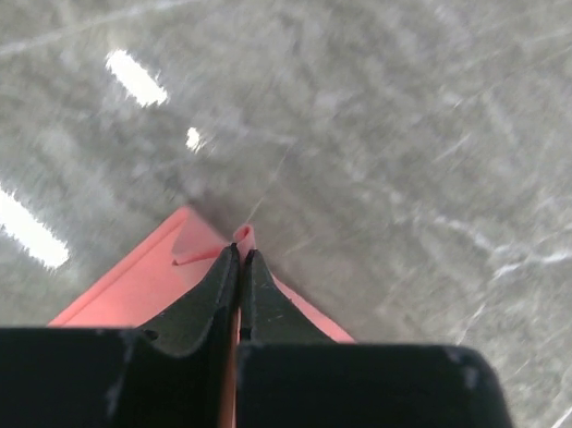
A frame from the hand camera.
1. So how far away from us is the point at (37, 322) in this picture?
21.4 cm.
2. How far does the point at (351, 247) lie from the point of view of this shot?
25.7 cm.
3. Please determine how far apart the point at (106, 283) and the point at (37, 322) are.
4.1 cm.
4. How far from the camera would you say the point at (106, 283) is?
21.9 cm.
5. depth of the point at (425, 139) relative to the point at (31, 295), how much more
4.6 cm.
6. Depth estimate for the point at (477, 100), please.
26.1 cm.
7. What is the distance between the camera and the point at (258, 97)?
22.4 cm.
